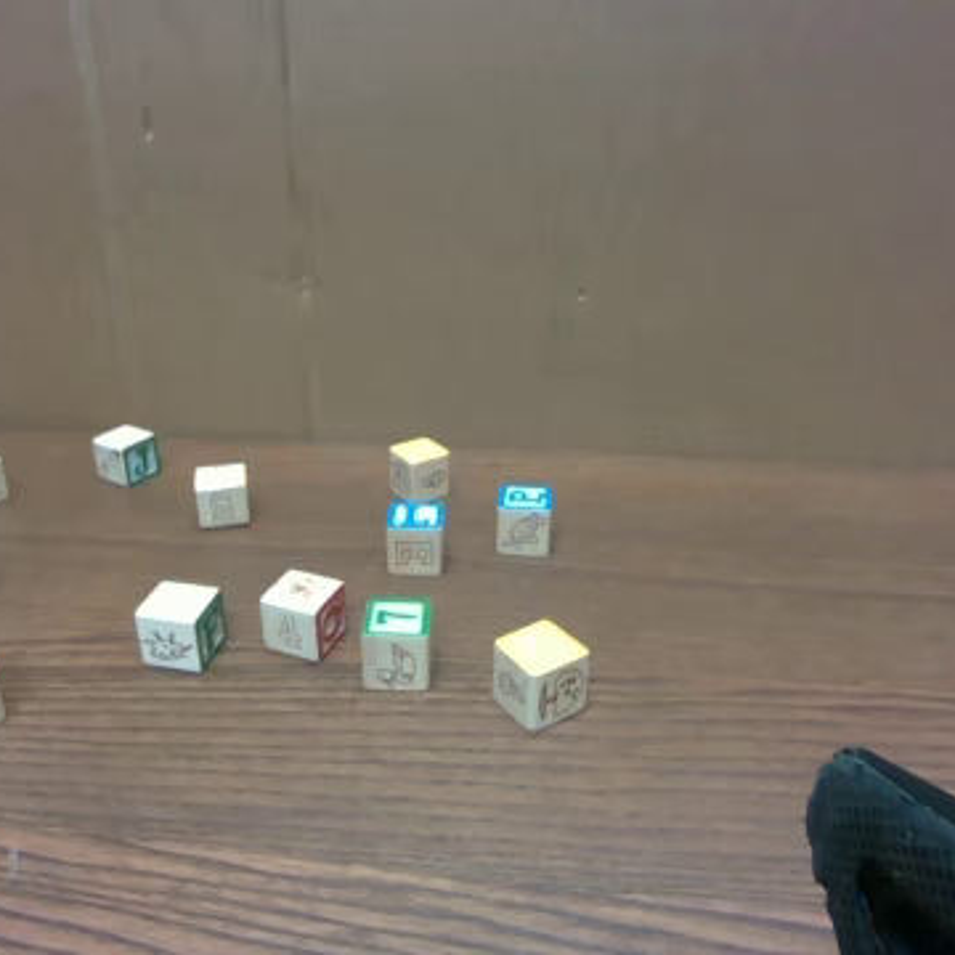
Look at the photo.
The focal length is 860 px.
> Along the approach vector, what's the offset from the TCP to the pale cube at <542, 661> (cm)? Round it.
22 centimetres
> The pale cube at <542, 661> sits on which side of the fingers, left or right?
right
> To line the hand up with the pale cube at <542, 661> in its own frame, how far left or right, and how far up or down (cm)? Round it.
right 6 centimetres / down 15 centimetres
